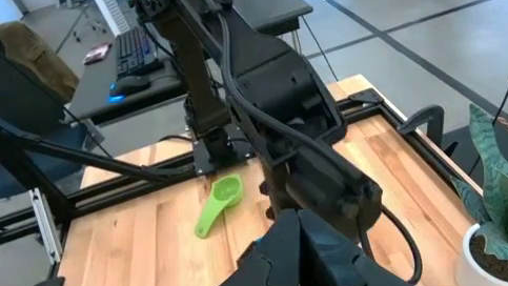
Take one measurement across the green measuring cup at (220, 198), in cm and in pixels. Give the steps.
Actual size ≈ 12.1 cm
Edge pixels: (196, 224), (240, 177)
Size in pixels = √((240 − 196)² + (224 − 177)²) = 64 px
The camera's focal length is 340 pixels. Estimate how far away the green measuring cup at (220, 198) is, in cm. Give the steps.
Distance = focal length × actual size / size in pixels = 340 × 12.1 / 64 = 64.3 cm
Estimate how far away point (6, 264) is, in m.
1.922
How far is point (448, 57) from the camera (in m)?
2.471
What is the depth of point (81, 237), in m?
0.697
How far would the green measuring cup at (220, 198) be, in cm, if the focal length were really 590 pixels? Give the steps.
Distance = focal length × actual size / size in pixels = 590 × 12.1 / 64 = 111.5 cm
